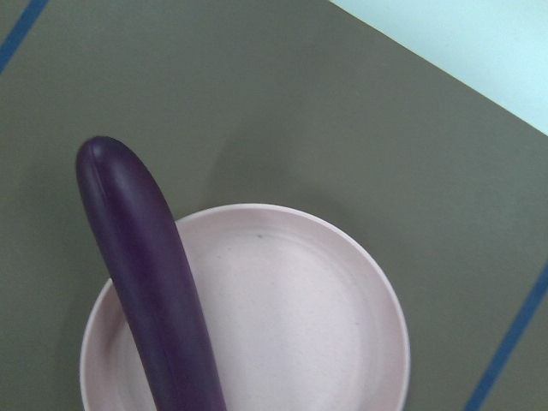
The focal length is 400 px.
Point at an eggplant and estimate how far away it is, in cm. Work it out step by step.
Position in the image: (130, 217)
Opposite edges: (116, 289), (188, 263)
Apparent size = √((188 - 116)² + (289 - 263)²) = 77 px
True size ≈ 3.9 cm
Depth = focal length · true size / apparent size = 400 · 3.9 / 77 = 20.3 cm
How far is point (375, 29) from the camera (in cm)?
27.5
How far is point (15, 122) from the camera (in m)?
0.26
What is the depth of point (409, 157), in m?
0.27
